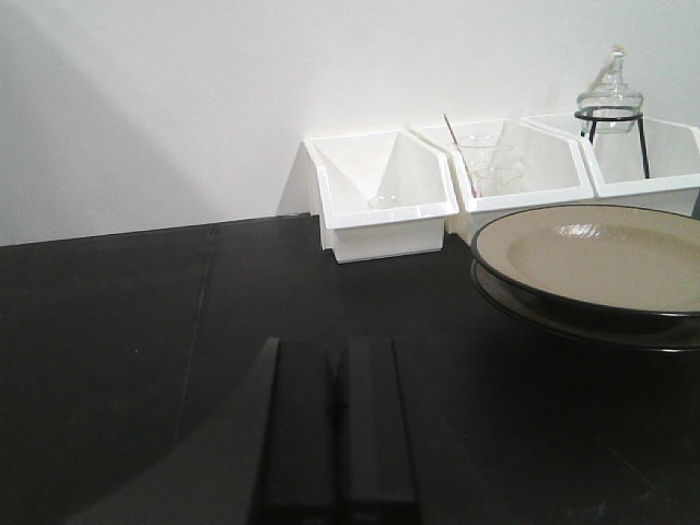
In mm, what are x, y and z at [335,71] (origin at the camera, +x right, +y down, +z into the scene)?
(-2, -240, 775)

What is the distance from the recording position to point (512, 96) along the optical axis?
2.704 ft

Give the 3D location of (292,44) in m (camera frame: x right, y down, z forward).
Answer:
(-0.061, -0.271, 0.754)

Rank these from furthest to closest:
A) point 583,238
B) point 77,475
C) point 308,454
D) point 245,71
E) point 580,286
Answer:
point 245,71 → point 583,238 → point 580,286 → point 77,475 → point 308,454

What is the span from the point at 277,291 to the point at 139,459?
248 millimetres

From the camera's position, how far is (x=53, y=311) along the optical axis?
0.591 m

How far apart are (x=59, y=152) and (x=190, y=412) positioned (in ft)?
1.686

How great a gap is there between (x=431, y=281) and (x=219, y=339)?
23.1 cm

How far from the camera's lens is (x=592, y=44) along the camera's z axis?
812 mm

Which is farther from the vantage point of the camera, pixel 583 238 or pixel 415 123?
pixel 415 123

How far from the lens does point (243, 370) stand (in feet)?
1.500

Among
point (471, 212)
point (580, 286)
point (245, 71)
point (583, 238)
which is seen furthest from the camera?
point (245, 71)

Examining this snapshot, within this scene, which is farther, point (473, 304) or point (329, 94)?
point (329, 94)

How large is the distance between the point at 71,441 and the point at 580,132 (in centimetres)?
76.7

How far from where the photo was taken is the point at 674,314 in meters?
0.348

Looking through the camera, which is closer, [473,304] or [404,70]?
[473,304]

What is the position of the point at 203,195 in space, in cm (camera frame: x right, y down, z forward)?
(-19.9, -6.6, 81.2)

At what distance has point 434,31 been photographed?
77.4 centimetres

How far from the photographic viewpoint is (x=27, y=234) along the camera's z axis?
31.28 inches

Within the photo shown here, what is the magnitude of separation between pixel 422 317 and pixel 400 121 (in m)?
0.391

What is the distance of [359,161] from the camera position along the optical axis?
2.674ft

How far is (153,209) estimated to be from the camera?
809mm

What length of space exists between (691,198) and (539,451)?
1.580ft
